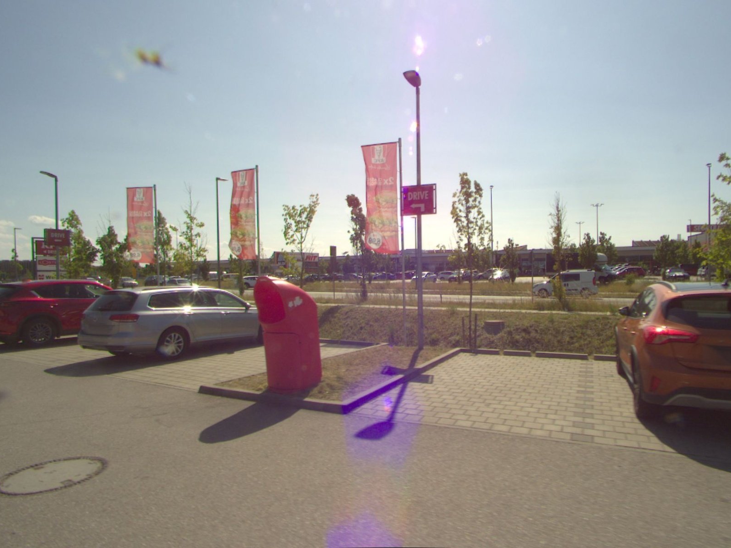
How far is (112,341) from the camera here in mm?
8590

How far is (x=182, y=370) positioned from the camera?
26.7 ft

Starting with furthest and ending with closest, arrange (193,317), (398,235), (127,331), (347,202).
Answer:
(347,202)
(398,235)
(193,317)
(127,331)

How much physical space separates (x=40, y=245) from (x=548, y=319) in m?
37.8

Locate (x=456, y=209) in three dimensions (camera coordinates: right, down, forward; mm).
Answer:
(2901, -1975, 14186)

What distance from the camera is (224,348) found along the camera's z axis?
10970 mm

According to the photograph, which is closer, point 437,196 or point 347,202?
point 437,196

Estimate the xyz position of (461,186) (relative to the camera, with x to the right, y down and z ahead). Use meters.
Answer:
(2.98, -2.62, 13.77)

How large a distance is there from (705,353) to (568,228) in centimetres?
1820

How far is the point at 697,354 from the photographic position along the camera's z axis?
4129 mm

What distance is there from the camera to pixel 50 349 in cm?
1119

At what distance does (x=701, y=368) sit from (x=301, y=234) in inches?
590

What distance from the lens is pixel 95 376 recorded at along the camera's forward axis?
7728 millimetres

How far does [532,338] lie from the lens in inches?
590

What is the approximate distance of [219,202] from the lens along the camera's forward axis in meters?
27.4

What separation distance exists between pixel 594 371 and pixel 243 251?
1656cm

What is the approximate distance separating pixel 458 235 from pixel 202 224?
13703 mm

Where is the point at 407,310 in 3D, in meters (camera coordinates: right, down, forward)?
(1.91, 1.55, 19.91)

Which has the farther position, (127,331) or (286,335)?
(127,331)

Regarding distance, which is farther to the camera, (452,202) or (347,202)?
(347,202)

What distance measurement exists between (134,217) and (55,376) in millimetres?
19042

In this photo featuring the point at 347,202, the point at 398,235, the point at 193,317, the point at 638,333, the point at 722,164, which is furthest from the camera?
the point at 347,202

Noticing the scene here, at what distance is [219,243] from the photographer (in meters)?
27.3
